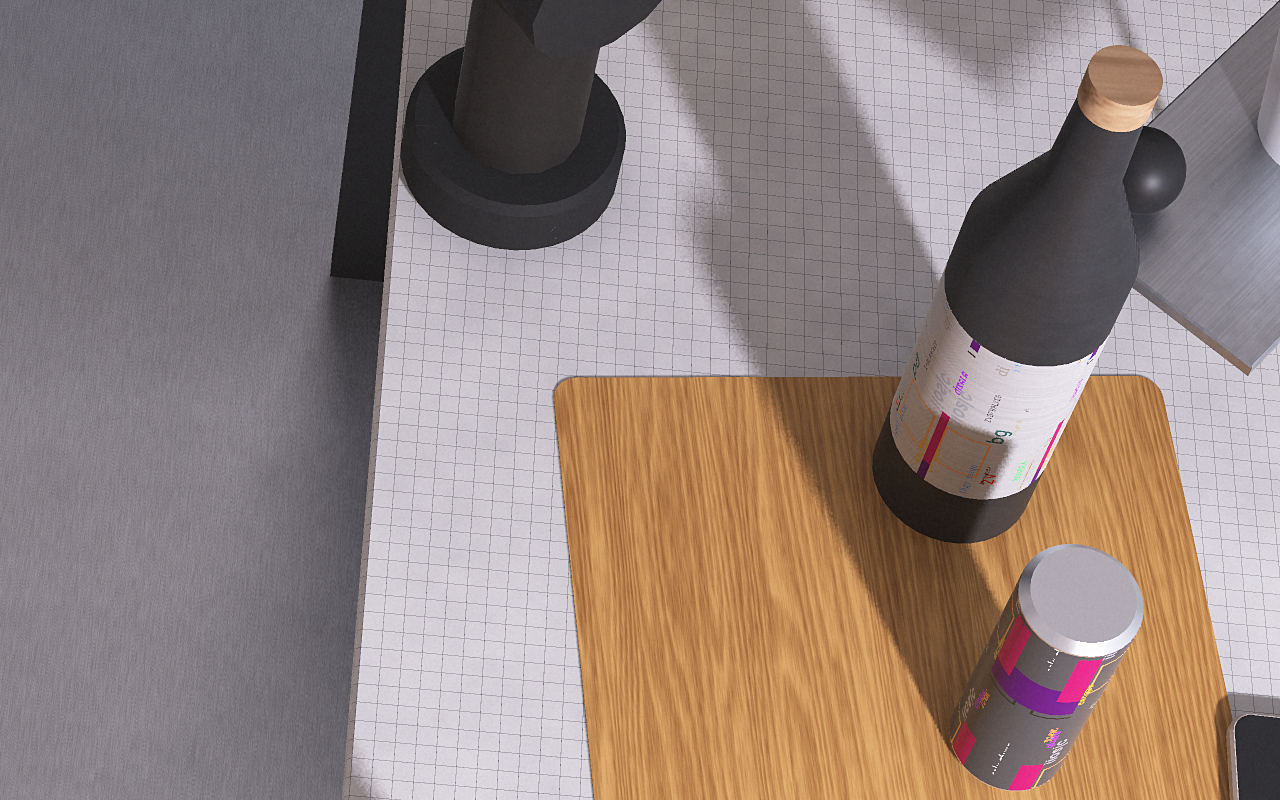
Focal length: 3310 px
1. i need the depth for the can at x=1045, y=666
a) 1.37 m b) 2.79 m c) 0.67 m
a) 1.37 m
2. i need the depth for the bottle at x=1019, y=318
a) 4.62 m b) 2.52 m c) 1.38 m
c) 1.38 m
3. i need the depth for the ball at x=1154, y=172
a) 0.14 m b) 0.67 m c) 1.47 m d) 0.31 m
c) 1.47 m
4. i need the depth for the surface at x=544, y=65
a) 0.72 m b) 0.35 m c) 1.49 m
c) 1.49 m
